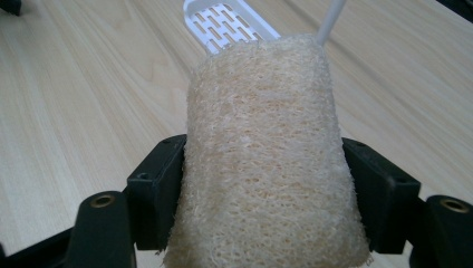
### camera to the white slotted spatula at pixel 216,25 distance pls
About 26.4 centimetres

